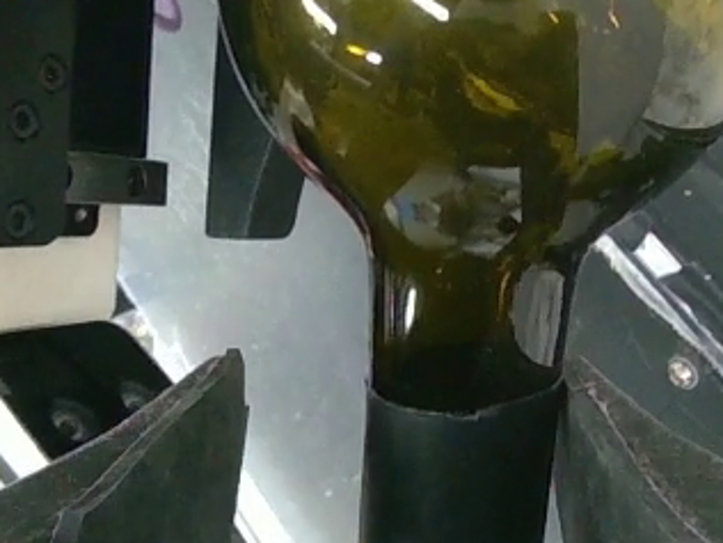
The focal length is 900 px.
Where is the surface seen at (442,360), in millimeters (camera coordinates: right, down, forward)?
(11, 12, 117)

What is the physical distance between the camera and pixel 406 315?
0.387 ft

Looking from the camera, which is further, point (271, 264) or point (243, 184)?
point (271, 264)

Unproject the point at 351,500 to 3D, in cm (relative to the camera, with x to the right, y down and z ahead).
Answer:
(-0.6, 14.5, 57.3)

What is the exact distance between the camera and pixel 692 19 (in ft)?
0.31

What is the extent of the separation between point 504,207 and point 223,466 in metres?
0.06

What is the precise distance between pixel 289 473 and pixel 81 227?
1.640ft

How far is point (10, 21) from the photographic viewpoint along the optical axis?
0.13m

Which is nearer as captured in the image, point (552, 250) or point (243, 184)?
point (552, 250)

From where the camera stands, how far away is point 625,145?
0.330 feet

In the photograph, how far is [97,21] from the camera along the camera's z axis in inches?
6.52

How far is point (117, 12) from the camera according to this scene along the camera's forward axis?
0.551 ft

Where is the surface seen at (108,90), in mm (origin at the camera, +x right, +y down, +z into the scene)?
(-48, -35, 174)

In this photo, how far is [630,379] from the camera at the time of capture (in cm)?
33.5

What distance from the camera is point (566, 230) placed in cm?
10.9

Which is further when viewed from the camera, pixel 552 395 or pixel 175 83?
pixel 175 83

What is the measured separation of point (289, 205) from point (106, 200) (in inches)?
1.53

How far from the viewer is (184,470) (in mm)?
114

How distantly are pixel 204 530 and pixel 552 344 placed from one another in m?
0.05

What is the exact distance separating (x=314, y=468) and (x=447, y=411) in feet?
1.64

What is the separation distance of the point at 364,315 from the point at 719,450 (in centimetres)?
21.0

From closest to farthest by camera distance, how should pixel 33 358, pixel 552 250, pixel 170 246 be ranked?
pixel 552 250 < pixel 33 358 < pixel 170 246

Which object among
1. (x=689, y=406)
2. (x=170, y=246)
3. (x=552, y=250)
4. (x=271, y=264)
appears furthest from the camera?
(x=170, y=246)
